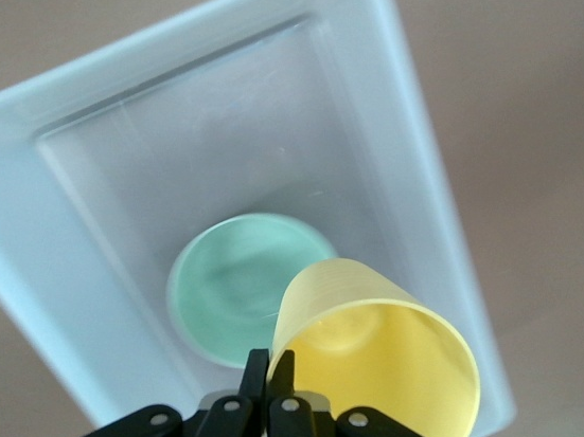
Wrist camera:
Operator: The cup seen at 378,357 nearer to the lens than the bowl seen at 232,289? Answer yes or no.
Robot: Yes.
